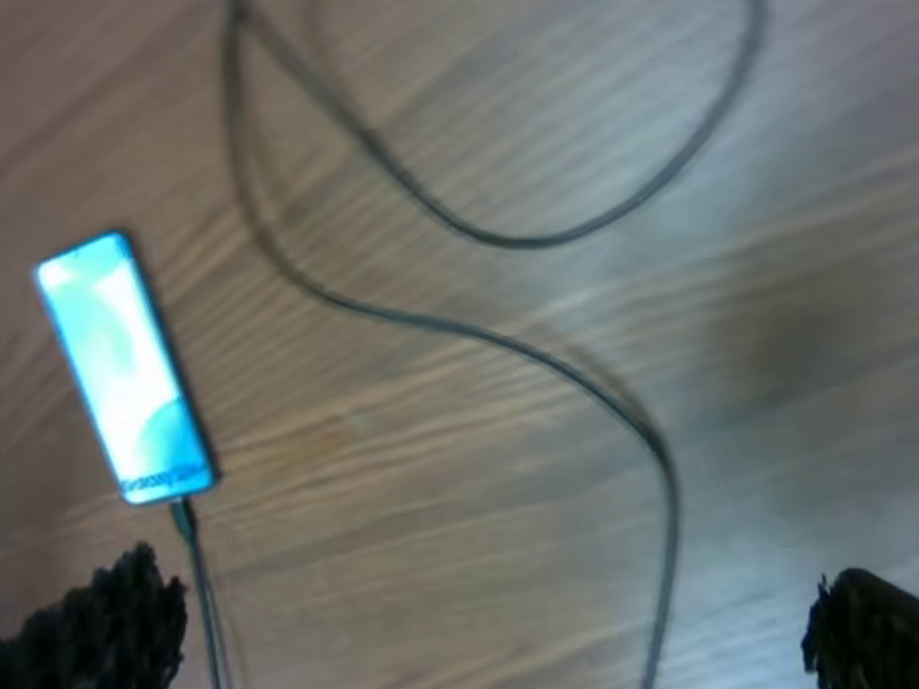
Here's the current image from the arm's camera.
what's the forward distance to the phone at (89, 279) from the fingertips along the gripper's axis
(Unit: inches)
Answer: 11.3 inches
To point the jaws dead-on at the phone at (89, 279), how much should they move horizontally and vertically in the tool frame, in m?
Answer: left: 0.246 meters, then down: 0.042 meters
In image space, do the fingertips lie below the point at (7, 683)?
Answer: no
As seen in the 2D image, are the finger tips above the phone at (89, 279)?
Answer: no
